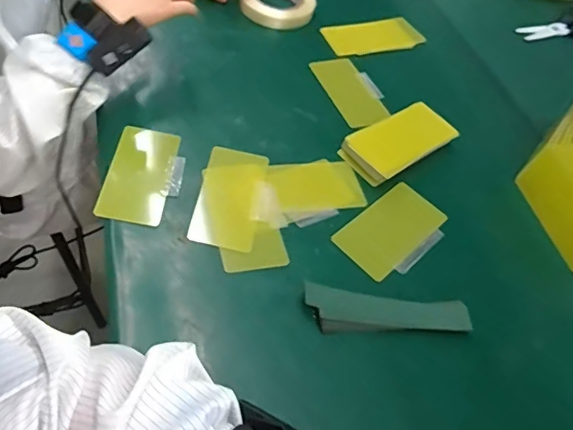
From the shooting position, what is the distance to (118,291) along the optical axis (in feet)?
1.491

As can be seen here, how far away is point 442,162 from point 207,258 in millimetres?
342

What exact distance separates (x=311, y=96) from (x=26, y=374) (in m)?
0.515

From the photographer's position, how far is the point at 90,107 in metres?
0.536

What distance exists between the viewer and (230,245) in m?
0.512

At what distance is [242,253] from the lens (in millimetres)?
510

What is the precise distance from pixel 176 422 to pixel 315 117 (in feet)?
1.513

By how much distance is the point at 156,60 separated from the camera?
0.654 metres

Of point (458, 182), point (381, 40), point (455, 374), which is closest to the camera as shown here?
point (455, 374)

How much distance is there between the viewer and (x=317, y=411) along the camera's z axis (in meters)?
0.444

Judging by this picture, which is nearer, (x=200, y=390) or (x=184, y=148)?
(x=200, y=390)

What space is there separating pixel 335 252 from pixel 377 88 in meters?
0.306

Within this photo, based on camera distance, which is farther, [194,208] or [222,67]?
[222,67]

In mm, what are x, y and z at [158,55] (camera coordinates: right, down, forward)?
(-179, -223, 660)

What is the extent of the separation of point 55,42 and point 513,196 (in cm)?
58.1

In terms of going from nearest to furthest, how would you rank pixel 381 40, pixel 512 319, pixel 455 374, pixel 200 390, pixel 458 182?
pixel 200 390 < pixel 455 374 < pixel 512 319 < pixel 458 182 < pixel 381 40

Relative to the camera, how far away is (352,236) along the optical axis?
559 millimetres

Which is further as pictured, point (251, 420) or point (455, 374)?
point (455, 374)

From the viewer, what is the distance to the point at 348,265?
1.755ft

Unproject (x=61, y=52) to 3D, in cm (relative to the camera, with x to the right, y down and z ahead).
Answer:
(-25.4, -18.4, 52.0)

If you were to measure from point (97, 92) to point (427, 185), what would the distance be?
41.5 cm

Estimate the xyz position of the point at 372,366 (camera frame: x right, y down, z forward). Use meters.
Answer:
(0.078, 0.141, 0.475)

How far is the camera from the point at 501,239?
59.9cm
